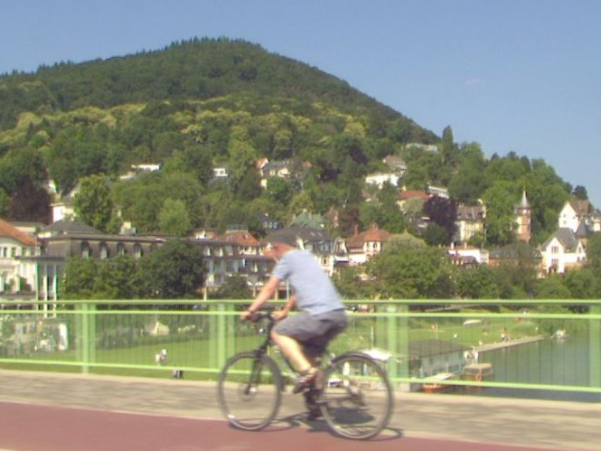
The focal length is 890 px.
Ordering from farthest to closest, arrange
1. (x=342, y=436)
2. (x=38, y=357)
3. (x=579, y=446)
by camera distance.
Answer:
1. (x=38, y=357)
2. (x=342, y=436)
3. (x=579, y=446)

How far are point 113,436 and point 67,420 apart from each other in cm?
108

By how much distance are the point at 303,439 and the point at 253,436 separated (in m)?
0.50

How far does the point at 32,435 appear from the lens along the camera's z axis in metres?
8.06

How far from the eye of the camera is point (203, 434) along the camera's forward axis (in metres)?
7.91

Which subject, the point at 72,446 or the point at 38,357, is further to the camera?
the point at 38,357

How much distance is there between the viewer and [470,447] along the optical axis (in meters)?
7.07

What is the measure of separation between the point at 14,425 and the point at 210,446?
228 cm

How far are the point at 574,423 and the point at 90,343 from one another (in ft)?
24.3

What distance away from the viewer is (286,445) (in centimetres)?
737

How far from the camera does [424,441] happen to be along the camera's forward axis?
7.38m

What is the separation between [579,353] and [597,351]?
8.9 inches

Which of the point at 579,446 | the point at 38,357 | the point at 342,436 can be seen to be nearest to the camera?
the point at 579,446

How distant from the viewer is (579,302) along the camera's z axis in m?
9.30

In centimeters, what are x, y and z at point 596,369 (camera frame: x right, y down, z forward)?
(309, 145, 920)

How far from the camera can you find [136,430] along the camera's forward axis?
8.19 metres

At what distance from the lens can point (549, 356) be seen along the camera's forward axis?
9.50 meters

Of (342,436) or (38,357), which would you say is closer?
(342,436)

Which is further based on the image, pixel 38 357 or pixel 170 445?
pixel 38 357

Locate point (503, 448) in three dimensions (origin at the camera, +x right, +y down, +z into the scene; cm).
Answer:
(163, 171, 699)

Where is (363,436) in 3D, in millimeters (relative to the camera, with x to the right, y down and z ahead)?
(528, 1694, 7280)

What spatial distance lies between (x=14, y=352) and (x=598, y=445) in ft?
31.2

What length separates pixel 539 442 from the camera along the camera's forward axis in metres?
7.30
